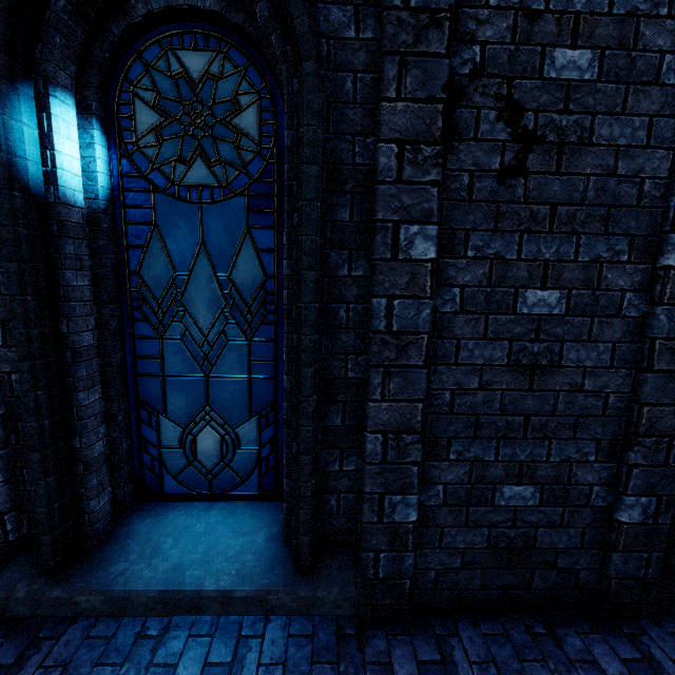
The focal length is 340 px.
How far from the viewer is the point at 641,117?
2203mm

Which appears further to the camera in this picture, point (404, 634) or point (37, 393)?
point (404, 634)

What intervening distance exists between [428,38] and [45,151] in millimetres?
2433

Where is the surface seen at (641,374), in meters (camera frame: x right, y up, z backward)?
(2.22, -0.27, -2.46)

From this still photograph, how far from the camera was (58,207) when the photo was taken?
2.13m

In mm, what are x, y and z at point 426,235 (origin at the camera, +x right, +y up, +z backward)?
(586, 670, -2221)

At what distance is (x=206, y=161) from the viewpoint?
2539 millimetres

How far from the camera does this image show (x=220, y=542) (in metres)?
2.61

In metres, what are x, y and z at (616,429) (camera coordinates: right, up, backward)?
(2.12, -0.70, -2.56)

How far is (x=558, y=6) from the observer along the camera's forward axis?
208cm

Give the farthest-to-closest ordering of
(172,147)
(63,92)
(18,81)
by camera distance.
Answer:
(172,147) → (63,92) → (18,81)

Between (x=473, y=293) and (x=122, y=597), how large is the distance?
3.12 meters

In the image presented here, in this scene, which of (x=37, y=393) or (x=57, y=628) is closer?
(x=37, y=393)

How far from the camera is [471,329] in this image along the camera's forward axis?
7.88 feet

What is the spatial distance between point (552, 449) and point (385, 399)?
1.37 metres

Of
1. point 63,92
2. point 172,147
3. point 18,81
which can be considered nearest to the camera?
point 18,81

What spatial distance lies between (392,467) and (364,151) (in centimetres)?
220

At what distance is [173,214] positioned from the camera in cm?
259

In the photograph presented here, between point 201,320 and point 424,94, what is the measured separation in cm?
222

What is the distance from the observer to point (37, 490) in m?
2.21

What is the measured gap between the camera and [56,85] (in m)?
2.05

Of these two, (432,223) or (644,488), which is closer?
(432,223)

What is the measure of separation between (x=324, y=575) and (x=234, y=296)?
2160 mm
